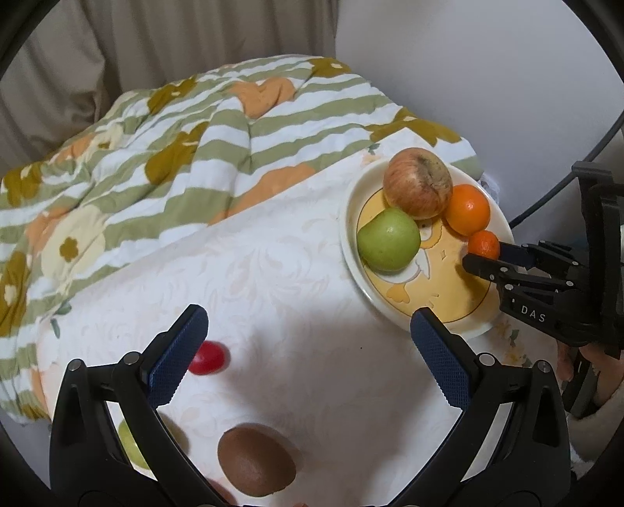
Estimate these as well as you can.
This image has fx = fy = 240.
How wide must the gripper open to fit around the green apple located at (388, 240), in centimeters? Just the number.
5.3
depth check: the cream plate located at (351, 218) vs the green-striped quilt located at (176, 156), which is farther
green-striped quilt
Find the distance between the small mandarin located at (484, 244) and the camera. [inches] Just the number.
7.0
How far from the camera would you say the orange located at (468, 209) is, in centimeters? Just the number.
19.9
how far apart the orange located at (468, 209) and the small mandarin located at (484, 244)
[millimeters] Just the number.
40
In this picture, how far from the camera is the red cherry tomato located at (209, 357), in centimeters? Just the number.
15.7
